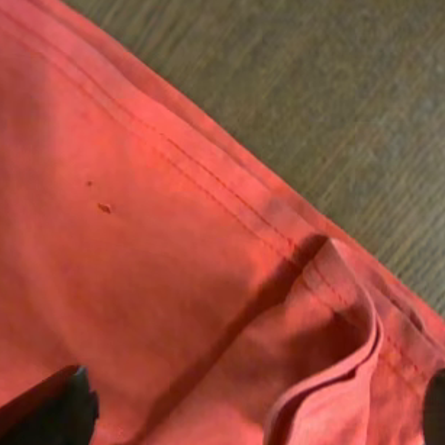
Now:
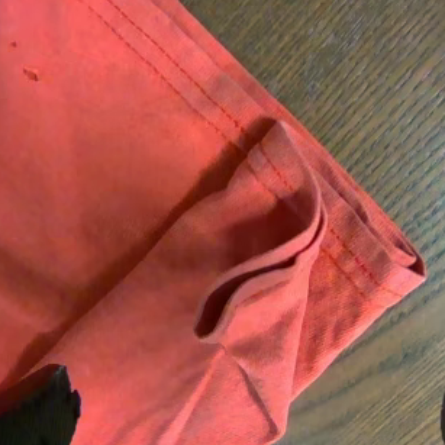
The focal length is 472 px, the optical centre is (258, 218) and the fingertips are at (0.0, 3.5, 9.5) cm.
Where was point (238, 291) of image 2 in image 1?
[302, 405]
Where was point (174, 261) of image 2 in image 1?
[239, 373]
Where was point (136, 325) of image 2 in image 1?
[207, 436]
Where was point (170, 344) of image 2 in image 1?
out of view
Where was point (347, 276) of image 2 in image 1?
[407, 383]
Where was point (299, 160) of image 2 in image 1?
[351, 276]
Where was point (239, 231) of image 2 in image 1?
[299, 343]
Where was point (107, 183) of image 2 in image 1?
[174, 301]
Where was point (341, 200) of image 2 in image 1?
[395, 309]
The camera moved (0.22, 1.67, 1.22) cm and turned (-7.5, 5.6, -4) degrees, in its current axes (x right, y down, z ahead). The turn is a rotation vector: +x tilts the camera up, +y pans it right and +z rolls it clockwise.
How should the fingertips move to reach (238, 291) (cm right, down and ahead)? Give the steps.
Same point in image 1: (302, 405)
Lens distortion: small
Without the rotation = (302, 405) rotated by (7.5, -5.6, 4) degrees = (244, 337)
Parallax in y = 337 - 291 = 46 px
Pixels from centre = 337 - 218 = 119 px
Depth = (focal length * move down - pixels from centre * move ahead) / parallax = (472 * 1.67 - 119 * 1.22) / 46 = (788.24 - 145.18) / 46 = 643.06 / 46 = 14.0 cm
Right of the camera = (x - centre x) * depth / focal length = (238 - 258) * 14.0 / 472 = -0.6 cm
Down from the camera = (y - centre y) * depth / focal length = (291 - 218) * 14.0 / 472 = 2.2 cm
Offset = (right, down, depth) - fingertips = (-0.6, 2.2, 14.0) - (0.0, 3.5, 9.5) = (-0.6, -1.3, 4.5) cm
If I closed now, would that point be between the fingertips? no
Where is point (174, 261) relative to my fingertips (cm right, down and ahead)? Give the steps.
Same point in image 1: (239, 373)
Lens distortion: small
Without the rotation = (239, 373) rotated by (7.5, -5.6, 4) degrees = (185, 305)
Parallax in y = 305 - 261 = 44 px
Pixels from centre = 305 - 218 = 87 px
Depth = (focal length * move down - pixels from centre * move ahead) / parallax = (472 * 1.67 - 87 * 1.22) / 44 = (788.24 - 106.14) / 44 = 682.1 / 44 = 15.5 cm
Right of the camera = (x - centre x) * depth / focal length = (174 - 258) * 15.5 / 472 = -2.8 cm
Down from the camera = (y - centre y) * depth / focal length = (261 - 218) * 15.5 / 472 = 1.4 cm
Offset = (right, down, depth) - fingertips = (-2.8, 1.4, 15.5) - (0.0, 3.5, 9.5) = (-2.8, -2.1, 6.0) cm
If I closed now, would that point be between the fingertips? no
